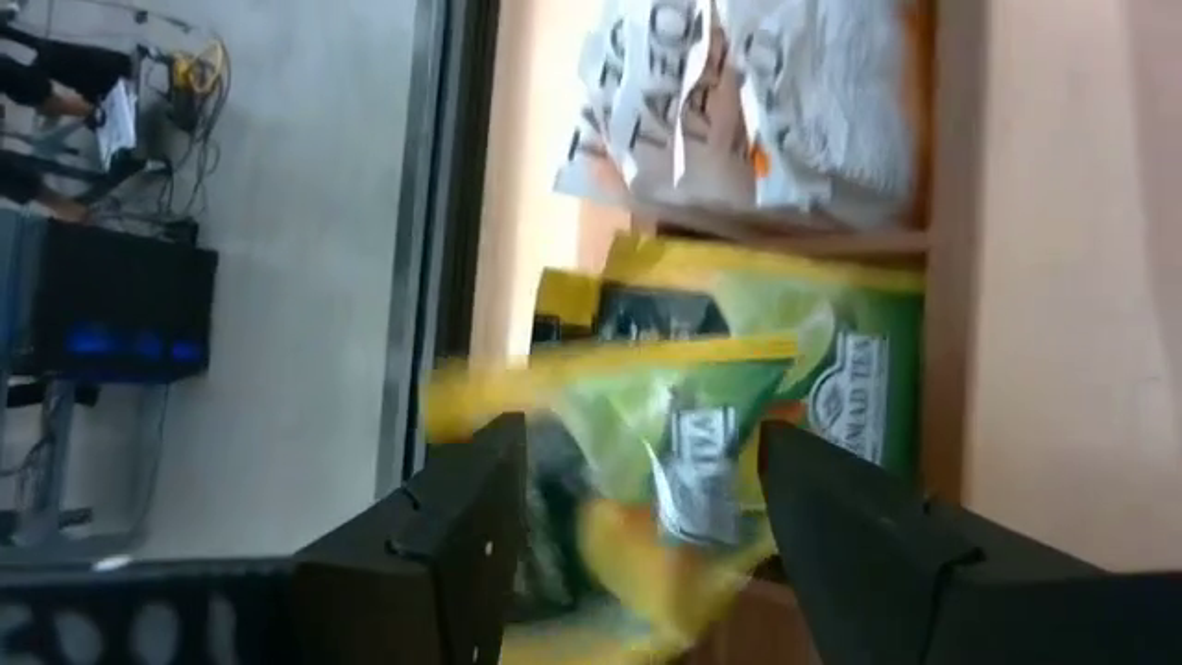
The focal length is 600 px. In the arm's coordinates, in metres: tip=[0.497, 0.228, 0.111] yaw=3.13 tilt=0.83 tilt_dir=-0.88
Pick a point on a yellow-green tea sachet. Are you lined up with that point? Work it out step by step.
Yellow-green tea sachet: pixel (741, 425)
Where the gripper would land, going straight down: (702, 449)
Offset right in the image ~ 0.006 m
Offset up in the image ~ 0.005 m
Image right, in the arm's axes = (cos(yaw), sin(yaw)) = (cos(3.13), sin(3.13)) = (-1.000, 0.012)
Image up, in the arm's axes = (-sin(yaw), cos(yaw)) = (-0.012, -1.000)
Move = offset right * image right + offset up * image up = 0.006 * (-1.000, 0.012) + 0.005 * (-0.012, -1.000) = (-0.006, -0.005) m
New position = tip + move = (0.497, 0.228) + (-0.006, -0.005) = (0.491, 0.223) m
Distance to move = sqrt((-0.006)**2 + (-0.005)**2) = 0.008 m
Lined up (within 0.02 m)? 0.008 < 0.02, so yes
